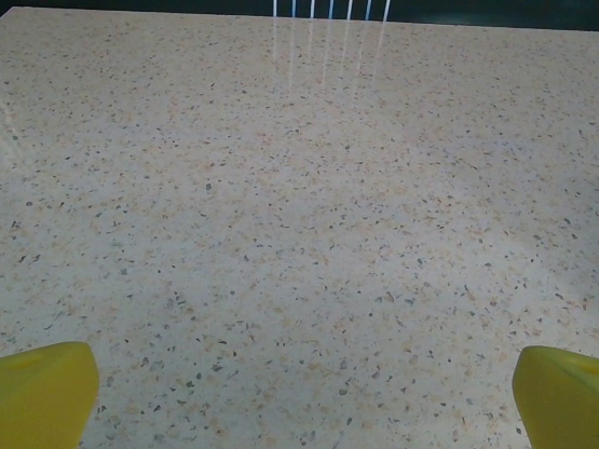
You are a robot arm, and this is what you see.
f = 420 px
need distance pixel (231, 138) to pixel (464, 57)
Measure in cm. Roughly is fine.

24

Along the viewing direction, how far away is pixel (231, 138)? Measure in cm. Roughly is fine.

28

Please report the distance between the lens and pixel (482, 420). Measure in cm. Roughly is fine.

17

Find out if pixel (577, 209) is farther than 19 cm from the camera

Yes

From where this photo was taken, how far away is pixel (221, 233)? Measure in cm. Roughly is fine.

23

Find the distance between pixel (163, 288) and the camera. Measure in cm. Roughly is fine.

20

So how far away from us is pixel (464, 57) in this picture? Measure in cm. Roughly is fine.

38

